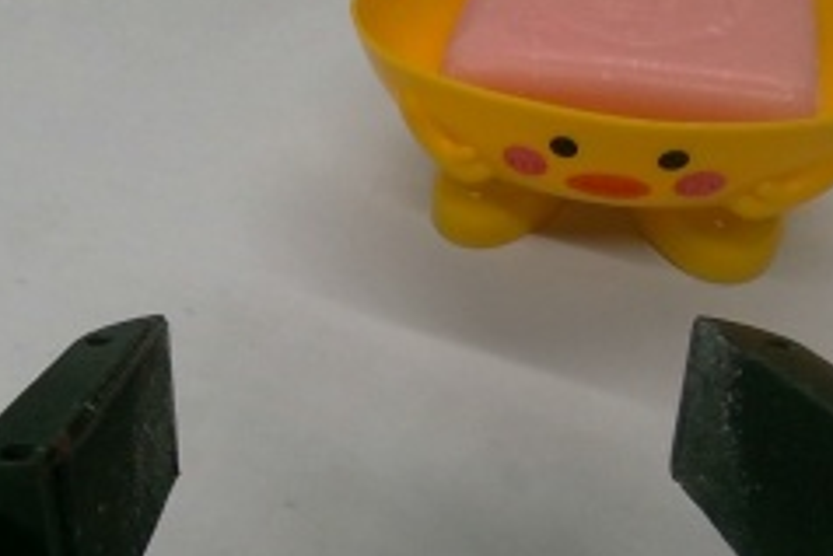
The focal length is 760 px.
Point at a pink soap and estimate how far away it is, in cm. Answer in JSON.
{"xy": [628, 33], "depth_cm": 15.9}
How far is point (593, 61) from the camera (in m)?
0.156
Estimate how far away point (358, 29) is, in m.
0.169
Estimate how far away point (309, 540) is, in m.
0.163
